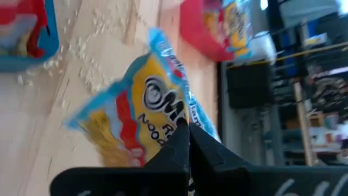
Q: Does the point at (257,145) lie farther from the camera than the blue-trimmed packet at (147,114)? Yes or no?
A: yes
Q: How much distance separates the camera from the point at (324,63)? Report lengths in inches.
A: 91.3
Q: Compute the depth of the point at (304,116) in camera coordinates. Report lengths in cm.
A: 215.0
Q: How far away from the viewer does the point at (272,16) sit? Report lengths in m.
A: 4.804
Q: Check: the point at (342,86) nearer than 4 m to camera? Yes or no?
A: yes
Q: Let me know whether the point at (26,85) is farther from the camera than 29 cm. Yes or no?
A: no
